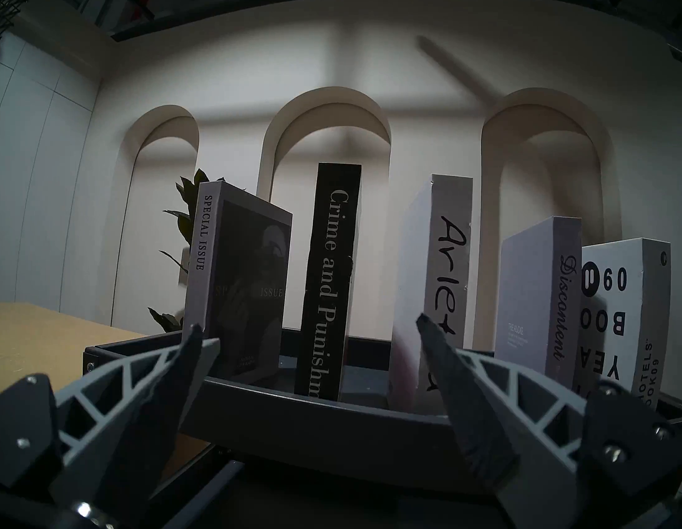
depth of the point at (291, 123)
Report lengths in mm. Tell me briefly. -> The depth of the point at (291, 123) is 2037 mm.
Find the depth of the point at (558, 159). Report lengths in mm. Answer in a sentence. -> Seen from the camera, the point at (558, 159) lies at a depth of 1702 mm.
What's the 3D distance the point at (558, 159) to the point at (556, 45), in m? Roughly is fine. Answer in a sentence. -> The direct distance between the point at (558, 159) and the point at (556, 45) works out to 0.73 m.
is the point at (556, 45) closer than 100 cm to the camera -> no
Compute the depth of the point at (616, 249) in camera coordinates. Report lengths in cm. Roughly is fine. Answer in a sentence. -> Looking through the camera, the point at (616, 249) is about 26 cm away.
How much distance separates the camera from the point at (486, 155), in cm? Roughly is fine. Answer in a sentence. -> The point at (486, 155) appears at a camera distance of 179 cm.
